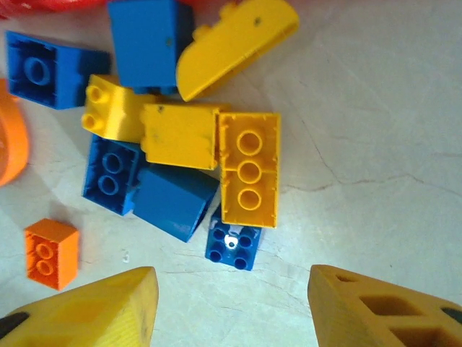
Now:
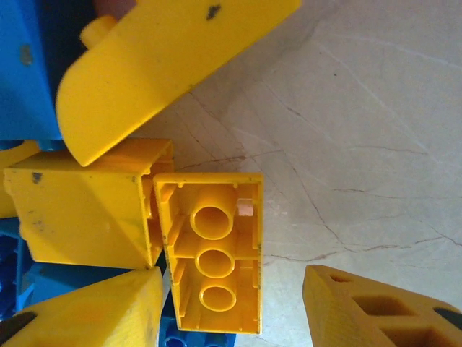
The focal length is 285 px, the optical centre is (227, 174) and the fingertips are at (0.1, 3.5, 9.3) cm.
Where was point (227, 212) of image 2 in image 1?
[259, 136]
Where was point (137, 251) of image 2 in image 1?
[206, 156]
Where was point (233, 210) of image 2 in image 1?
[261, 136]
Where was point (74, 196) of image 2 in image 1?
[178, 120]
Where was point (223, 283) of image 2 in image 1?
[253, 188]
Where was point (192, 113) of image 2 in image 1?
[243, 86]
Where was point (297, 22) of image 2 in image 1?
[304, 30]
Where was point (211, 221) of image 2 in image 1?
[249, 144]
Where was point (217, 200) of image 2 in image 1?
[254, 129]
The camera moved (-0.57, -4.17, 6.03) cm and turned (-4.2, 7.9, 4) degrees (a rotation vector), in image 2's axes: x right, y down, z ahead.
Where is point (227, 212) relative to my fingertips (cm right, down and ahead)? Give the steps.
Match in image 1: (259, 136)
Lens distortion: small
Corrected for the turn = (259, 136) rotated by (4.2, -7.9, -4) degrees = (216, 114)
Shift in y = 114 − 212 = -98 px
Pixels from centre = 114 − 174 = -60 px
Depth = (focal length × move down − pixels from centre × move ahead) / shift = (285 × (-4.17) − (-60) × 6.03) / (-98) = (-1188.45 − (-361.8)) / (-98) = -826.65 / (-98) = 8.4 cm
Right of the camera = (x − centre x) × depth / focal length = (227 − 227) × 8.4 / 285 = 0.0 cm
Down from the camera = (y − centre y) × depth / focal length = (212 − 174) × 8.4 / 285 = 1.1 cm
From the fingertips = (right, down, depth) − fingertips = (0.0, 1.1, 8.4) − (0.1, 3.5, 9.3) = (-0.1, -2.4, -0.9) cm
Between the fingers? no
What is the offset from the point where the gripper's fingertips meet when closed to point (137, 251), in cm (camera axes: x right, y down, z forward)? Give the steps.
Match in image 1: (206, 156)
Lens distortion: small
Corrected for the turn = (206, 156) rotated by (4.2, -7.9, -4) degrees = (164, 137)
Shift in y = 137 − 251 = -114 px
Pixels from centre = 137 − 174 = -37 px
Depth = (focal length × move down − pixels from centre × move ahead) / shift = (285 × (-4.17) − (-37) × 6.03) / (-114) = (-1188.45 − (-223.11)) / (-114) = -965.34 / (-114) = 8.5 cm
Right of the camera = (x − centre x) × depth / focal length = (137 − 227) × 8.5 / 285 = -2.7 cm
Down from the camera = (y − centre y) × depth / focal length = (251 − 174) × 8.5 / 285 = 2.3 cm
From the fingertips = (right, down, depth) − fingertips = (-2.7, 2.3, 8.5) − (0.1, 3.5, 9.3) = (-2.8, -1.2, -0.8) cm
Between the fingers? maybe
